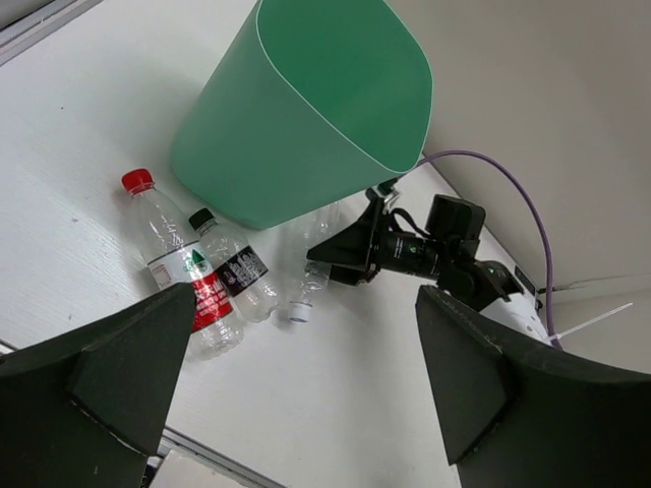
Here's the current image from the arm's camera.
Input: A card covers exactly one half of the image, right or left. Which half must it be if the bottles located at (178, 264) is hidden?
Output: left
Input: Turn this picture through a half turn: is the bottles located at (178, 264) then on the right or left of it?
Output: right
